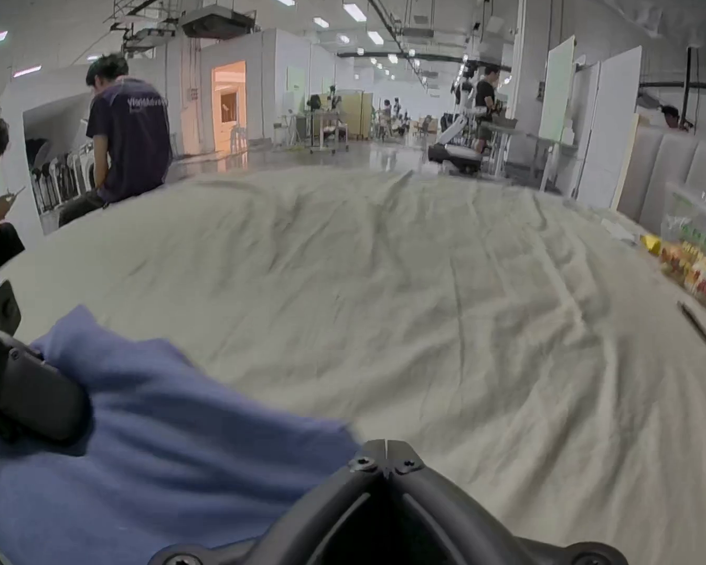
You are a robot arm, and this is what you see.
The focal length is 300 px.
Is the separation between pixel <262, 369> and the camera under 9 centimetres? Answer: no
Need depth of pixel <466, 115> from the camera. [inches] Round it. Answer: 129 inches
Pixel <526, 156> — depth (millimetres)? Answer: 4250 millimetres
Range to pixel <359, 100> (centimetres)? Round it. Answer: 601 centimetres
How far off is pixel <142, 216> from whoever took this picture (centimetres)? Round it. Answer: 64 centimetres
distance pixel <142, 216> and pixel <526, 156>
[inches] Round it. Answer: 212 inches
